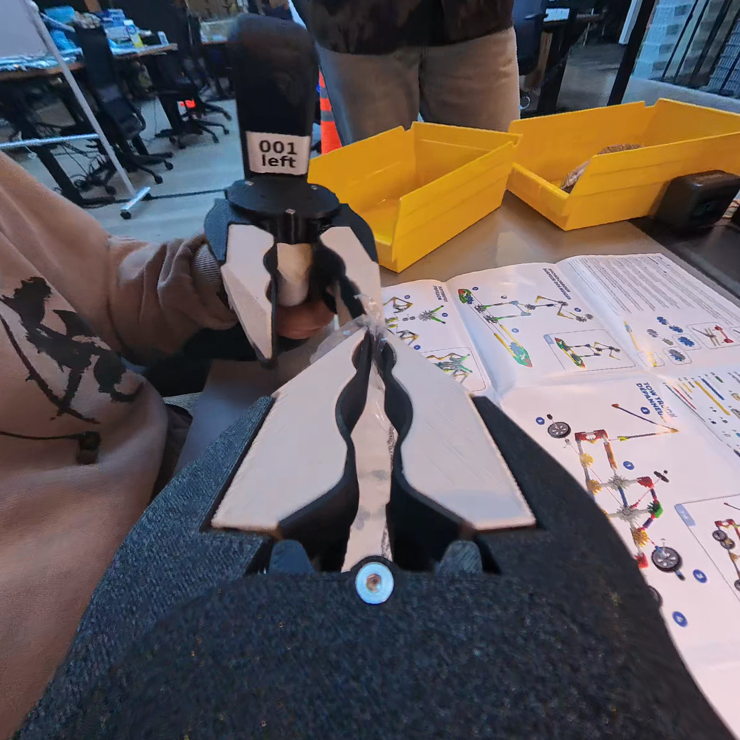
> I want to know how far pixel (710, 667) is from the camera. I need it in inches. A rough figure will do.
around 7 in
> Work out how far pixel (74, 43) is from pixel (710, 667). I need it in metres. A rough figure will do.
around 4.24 m
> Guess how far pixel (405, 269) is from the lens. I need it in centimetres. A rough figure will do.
around 46 cm
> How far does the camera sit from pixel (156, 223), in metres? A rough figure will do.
around 2.46 m
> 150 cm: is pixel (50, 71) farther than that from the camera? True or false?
true
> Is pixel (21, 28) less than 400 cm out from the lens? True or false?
true
